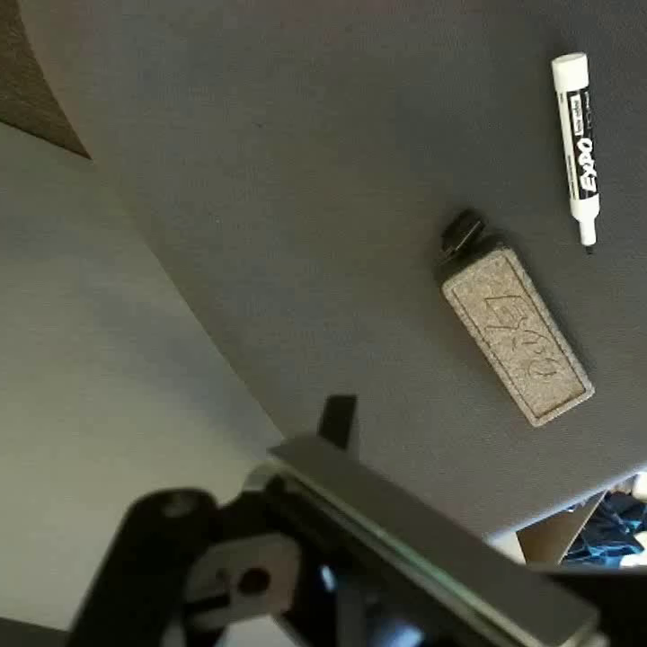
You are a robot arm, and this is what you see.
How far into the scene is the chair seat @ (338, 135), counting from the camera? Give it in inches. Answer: Roughly 14.8 inches.
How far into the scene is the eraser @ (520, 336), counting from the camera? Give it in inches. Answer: Roughly 16.2 inches.
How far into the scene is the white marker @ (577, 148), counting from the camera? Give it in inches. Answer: Roughly 14.8 inches.
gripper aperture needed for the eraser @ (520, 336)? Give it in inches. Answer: Roughly 1.9 inches.
